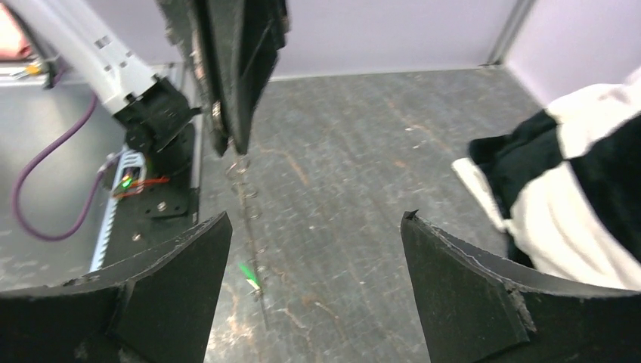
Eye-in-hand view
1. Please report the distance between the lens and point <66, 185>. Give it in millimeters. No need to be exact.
Approximately 492 mm.
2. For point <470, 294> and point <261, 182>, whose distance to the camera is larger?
I'd go with point <261, 182>.
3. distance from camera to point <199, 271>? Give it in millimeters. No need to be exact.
Depth: 110 mm.
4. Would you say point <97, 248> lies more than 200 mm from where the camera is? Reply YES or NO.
YES
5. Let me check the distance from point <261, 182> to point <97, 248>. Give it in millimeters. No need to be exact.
~240 mm
